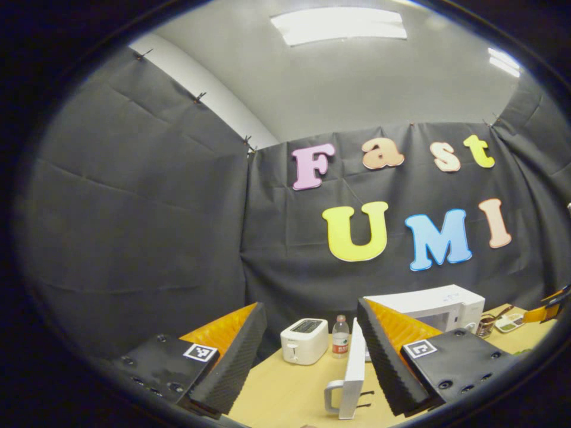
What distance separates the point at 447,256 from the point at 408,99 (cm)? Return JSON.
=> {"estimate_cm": 236.9}
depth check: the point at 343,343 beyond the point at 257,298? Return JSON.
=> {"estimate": false}
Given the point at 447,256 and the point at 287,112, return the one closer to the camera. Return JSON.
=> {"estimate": "point at 447,256"}
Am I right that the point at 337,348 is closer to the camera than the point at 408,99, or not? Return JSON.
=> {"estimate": true}
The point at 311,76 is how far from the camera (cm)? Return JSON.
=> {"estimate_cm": 184.2}
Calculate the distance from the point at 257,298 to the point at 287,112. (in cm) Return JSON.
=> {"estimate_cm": 278.3}
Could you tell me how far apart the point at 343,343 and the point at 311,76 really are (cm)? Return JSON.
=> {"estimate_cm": 290.9}
